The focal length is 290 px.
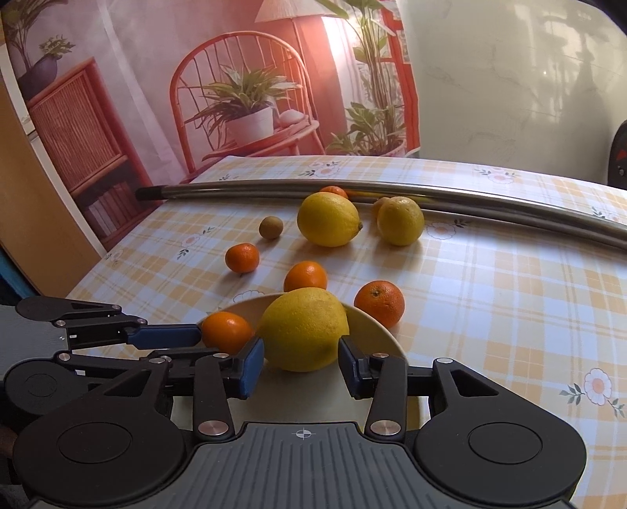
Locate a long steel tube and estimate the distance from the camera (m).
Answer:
(274, 192), 0.396 m

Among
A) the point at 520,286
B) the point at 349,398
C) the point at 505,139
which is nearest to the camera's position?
the point at 349,398

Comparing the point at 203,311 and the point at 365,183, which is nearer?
the point at 203,311

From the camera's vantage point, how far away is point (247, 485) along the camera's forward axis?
4.1cm

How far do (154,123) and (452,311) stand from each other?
740 millimetres

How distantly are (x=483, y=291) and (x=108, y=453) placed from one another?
25.5cm

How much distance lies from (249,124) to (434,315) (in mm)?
724

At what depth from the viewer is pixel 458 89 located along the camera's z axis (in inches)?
36.41

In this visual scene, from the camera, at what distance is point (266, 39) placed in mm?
609

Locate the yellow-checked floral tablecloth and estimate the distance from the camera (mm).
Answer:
(510, 313), 185 mm

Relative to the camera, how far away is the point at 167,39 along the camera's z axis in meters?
0.488

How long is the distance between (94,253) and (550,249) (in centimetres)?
137.1

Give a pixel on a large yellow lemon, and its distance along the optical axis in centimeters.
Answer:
(304, 331), 16.6 centimeters

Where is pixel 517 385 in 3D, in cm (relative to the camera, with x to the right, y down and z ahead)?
(14.6, 7.5, 14.6)

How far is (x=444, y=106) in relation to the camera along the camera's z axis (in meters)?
1.009

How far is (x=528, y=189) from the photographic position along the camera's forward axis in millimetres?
287

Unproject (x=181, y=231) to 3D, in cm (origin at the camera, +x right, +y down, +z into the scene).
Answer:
(-17.9, -6.5, 41.8)

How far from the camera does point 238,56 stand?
0.605m

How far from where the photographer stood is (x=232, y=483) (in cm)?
4.2

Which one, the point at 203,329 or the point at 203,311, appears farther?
the point at 203,311
